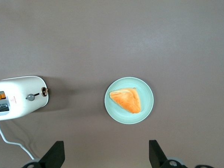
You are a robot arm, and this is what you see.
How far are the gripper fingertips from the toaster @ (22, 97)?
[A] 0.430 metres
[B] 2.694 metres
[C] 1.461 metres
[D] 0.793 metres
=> A
